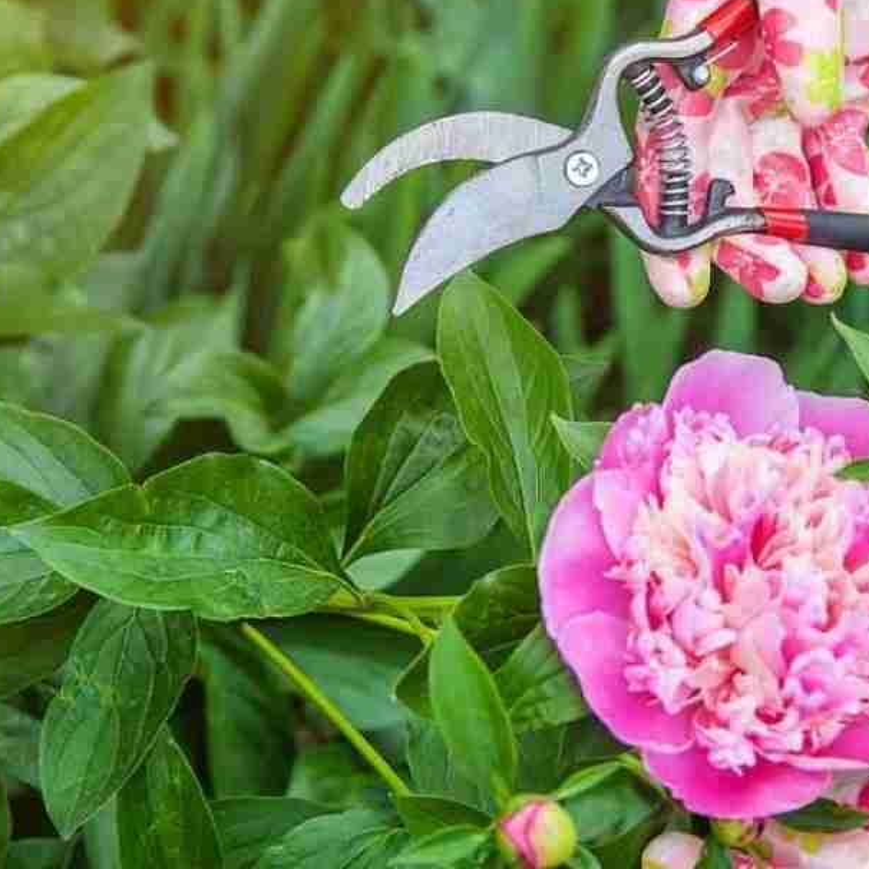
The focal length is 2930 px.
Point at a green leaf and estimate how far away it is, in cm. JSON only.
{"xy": [200, 541], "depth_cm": 80.8}
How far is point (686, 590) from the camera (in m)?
0.773
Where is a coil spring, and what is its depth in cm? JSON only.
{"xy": [666, 145], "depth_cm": 91.5}
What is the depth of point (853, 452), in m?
0.827
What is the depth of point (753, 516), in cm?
78.0
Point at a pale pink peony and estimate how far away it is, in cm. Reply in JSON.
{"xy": [763, 597], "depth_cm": 77.0}
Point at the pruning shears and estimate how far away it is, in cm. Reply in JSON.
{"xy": [605, 158], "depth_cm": 89.8}
